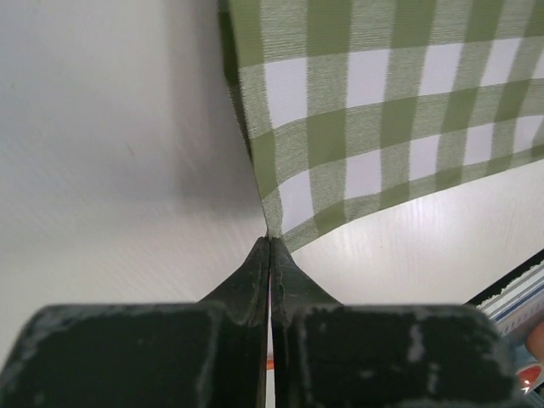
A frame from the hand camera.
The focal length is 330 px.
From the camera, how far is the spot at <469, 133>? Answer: 8.2 inches.
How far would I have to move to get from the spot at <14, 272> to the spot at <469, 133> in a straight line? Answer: I get 9.9 inches.
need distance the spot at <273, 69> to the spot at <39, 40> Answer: Around 3.1 inches.
